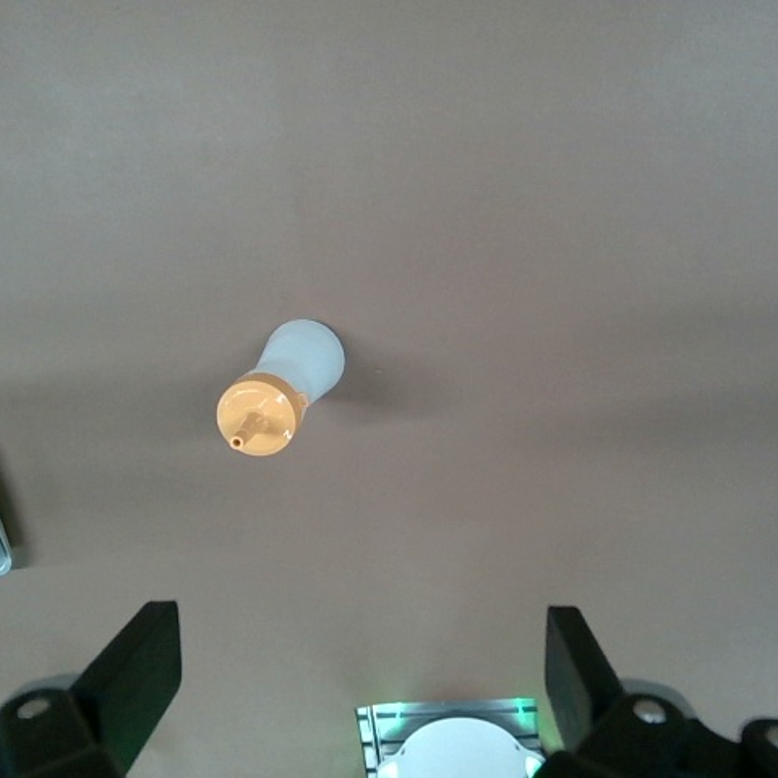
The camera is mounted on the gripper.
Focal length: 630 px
The forward distance from the fingertips along the approach axis to the sauce bottle located at <282, 384> is 0.254 metres.
To face the sauce bottle located at <282, 384> head-on, the hand should translate 0.070 metres to the left and 0.035 metres up.
